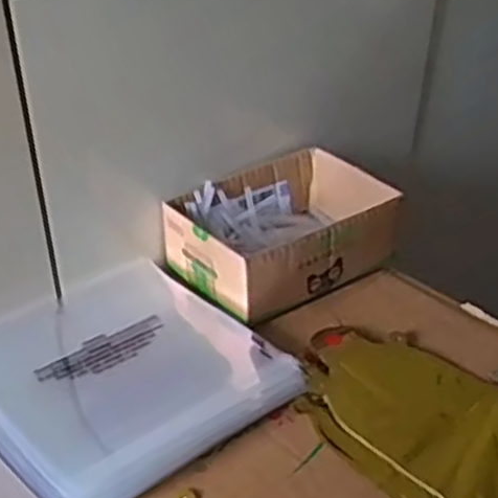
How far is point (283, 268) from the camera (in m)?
0.695
